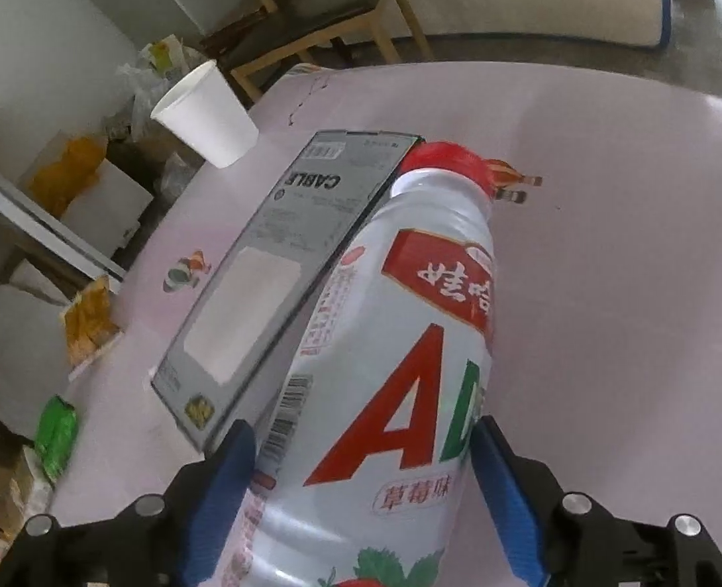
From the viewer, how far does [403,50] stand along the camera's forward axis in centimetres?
140.0

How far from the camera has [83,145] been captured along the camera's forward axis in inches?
52.47

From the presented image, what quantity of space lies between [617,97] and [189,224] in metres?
0.337

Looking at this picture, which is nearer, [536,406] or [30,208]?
[536,406]

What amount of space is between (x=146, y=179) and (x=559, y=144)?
1.706m

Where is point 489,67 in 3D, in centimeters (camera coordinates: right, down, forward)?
(9.7, -17.5, 26.7)

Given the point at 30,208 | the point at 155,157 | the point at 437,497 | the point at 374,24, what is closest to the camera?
the point at 437,497

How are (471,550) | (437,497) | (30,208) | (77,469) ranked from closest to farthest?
(437,497), (471,550), (77,469), (30,208)

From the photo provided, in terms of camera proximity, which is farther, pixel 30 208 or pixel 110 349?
pixel 30 208

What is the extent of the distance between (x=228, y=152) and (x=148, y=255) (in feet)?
0.382

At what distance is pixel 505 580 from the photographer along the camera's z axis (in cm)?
11.2

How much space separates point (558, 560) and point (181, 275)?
295mm

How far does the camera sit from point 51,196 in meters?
1.279

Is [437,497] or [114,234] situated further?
[114,234]

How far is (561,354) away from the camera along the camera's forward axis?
14.8 cm

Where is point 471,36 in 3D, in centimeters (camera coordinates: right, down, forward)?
(39.1, -93.9, 121.4)

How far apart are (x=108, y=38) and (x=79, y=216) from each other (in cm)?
102.0

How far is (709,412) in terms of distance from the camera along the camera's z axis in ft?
0.351

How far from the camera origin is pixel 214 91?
295 mm

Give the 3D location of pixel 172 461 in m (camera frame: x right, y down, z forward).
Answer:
(-0.110, 0.095, 0.202)

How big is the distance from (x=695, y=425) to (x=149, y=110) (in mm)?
1648

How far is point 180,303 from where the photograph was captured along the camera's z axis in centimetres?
27.0

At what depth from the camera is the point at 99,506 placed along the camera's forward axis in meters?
0.211
